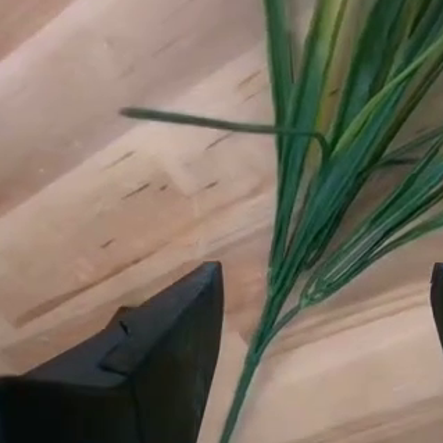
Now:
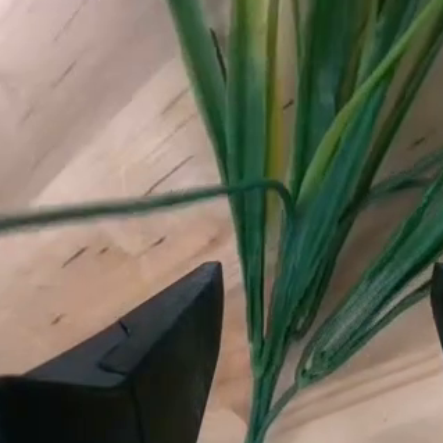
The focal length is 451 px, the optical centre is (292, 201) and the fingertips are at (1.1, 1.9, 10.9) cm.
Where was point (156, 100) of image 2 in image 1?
[233, 76]
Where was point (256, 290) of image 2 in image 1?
[283, 230]
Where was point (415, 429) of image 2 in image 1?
[388, 355]
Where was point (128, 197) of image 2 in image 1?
[193, 149]
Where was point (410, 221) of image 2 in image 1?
[403, 186]
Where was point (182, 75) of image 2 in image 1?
[262, 59]
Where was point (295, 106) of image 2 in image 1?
[340, 91]
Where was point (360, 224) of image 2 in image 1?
[371, 185]
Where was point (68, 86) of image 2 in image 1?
[164, 57]
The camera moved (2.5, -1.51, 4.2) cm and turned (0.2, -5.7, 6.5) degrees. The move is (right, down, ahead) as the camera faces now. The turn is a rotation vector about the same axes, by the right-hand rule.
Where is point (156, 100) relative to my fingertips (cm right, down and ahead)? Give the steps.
Same point in image 1: (233, 76)
Lens distortion: small
With the camera's turn undone = (233, 76) rotated by (-0.2, 5.7, -6.5) degrees = (265, 84)
Shift in x = 265 - 156 = 109 px
Pixels from centre = 265 - 292 = -27 px
Depth = (focal length * move right - pixels from centre * move ahead) / shift = (451 * 2.5 - (-27) * 4.2) / 109 = (1127.5 - (-113.4)) / 109 = 1240.9 / 109 = 11.4 cm
Right of the camera = (x - centre x) * depth / focal length = (156 - 292) * 11.4 / 451 = -3.4 cm
Down from the camera = (y - centre y) * depth / focal length = (100 - 201) * 11.4 / 451 = -2.6 cm
From the fingertips = (right, down, depth) - fingertips = (-3.4, -2.6, 11.4) - (1.1, 1.9, 10.9) = (-4.5, -4.5, 0.5) cm
Would the fingertips close on that exact spot? no
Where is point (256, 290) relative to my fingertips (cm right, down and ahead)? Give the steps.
Same point in image 1: (283, 230)
Lens distortion: small
With the camera's turn undone = (283, 230) rotated by (-0.2, 5.7, -6.5) degrees = (331, 230)
Shift in x = 331 - 256 = 75 px
Pixels from centre = 331 - 292 = 39 px
Depth = (focal length * move right - pixels from centre * move ahead) / shift = (451 * 2.5 - 39 * 4.2) / 75 = (1127.5 - 163.8) / 75 = 963.7 / 75 = 12.8 cm
Right of the camera = (x - centre x) * depth / focal length = (256 - 292) * 12.8 / 451 = -1.0 cm
Down from the camera = (y - centre y) * depth / focal length = (290 - 201) * 12.8 / 451 = 2.5 cm
From the fingertips = (right, down, depth) - fingertips = (-1.0, 2.5, 12.8) - (1.1, 1.9, 10.9) = (-2.1, 0.6, 1.9) cm
Would the fingertips close on that exact spot? no
